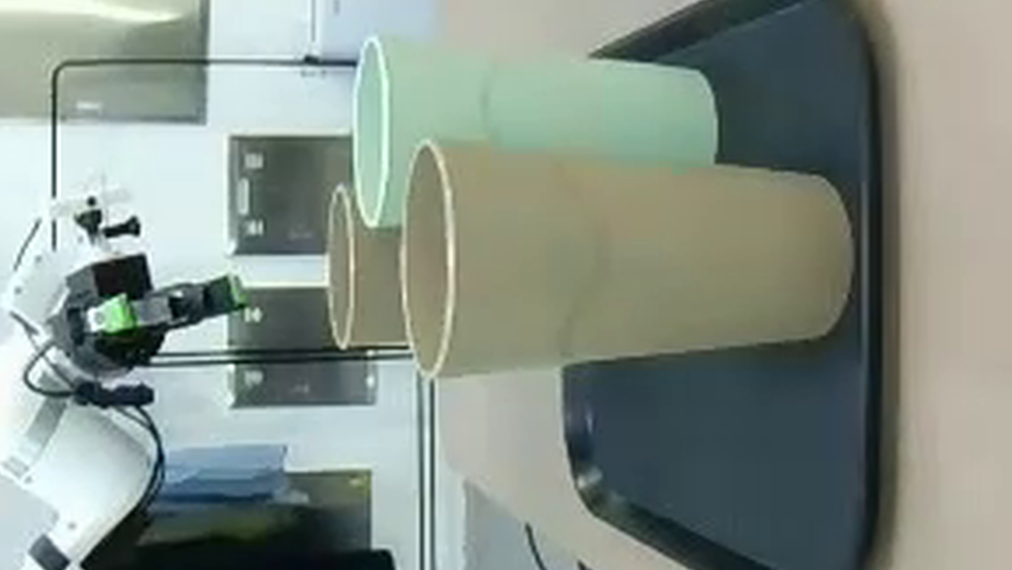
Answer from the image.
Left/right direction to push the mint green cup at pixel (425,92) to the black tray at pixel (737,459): right.
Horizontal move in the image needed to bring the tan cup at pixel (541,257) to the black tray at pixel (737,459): right.
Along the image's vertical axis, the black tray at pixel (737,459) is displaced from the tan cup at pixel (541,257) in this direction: down.
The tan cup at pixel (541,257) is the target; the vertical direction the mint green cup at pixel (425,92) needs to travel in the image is down.
